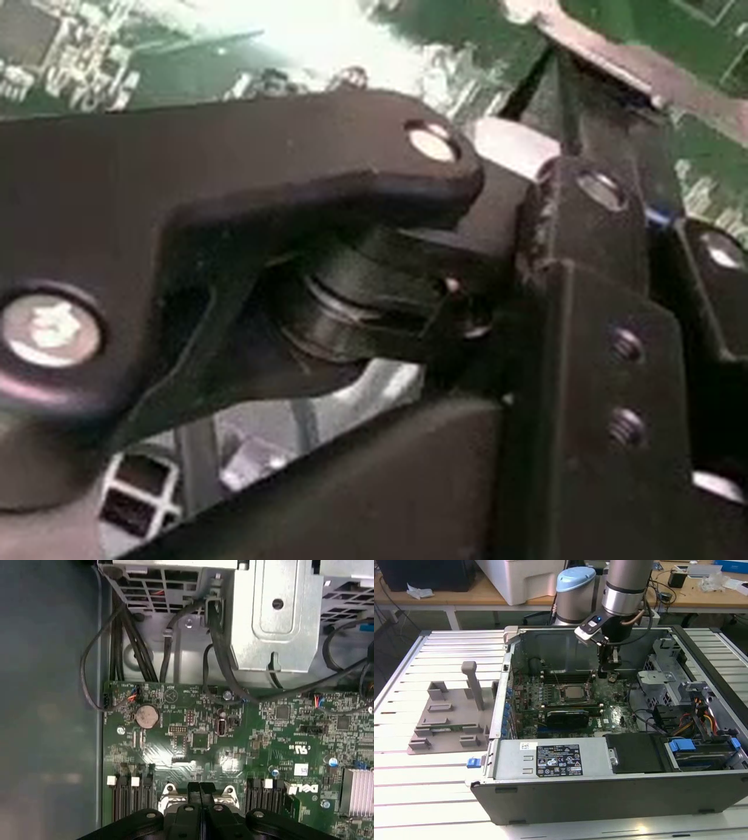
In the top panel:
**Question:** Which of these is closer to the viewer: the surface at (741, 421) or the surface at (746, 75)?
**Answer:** surface at (741, 421)

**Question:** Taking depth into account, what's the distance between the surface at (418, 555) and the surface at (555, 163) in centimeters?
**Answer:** 6.5

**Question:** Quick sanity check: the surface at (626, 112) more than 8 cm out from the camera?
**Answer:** yes

